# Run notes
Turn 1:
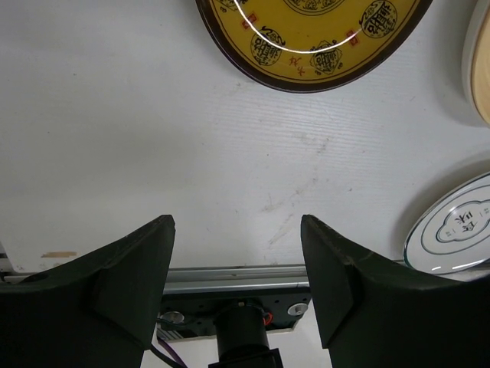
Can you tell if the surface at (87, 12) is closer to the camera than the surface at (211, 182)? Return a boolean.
True
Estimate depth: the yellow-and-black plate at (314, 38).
19.8cm.
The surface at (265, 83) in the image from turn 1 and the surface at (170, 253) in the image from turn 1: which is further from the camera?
The surface at (265, 83) in the image from turn 1.
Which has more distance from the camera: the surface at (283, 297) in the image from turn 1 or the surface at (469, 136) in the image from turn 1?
The surface at (283, 297) in the image from turn 1.
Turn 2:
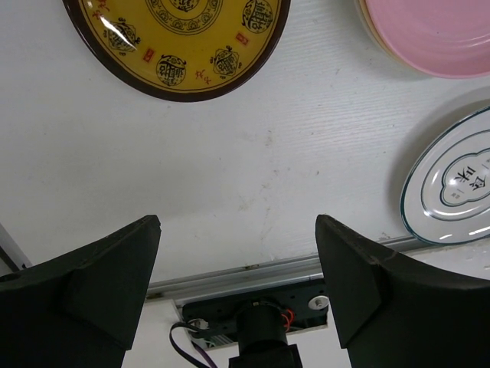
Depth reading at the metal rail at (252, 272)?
37.9cm.
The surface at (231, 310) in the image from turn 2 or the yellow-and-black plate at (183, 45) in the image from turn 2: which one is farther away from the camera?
The surface at (231, 310) in the image from turn 2.
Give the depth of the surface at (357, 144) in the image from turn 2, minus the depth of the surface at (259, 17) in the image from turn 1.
11.2cm.
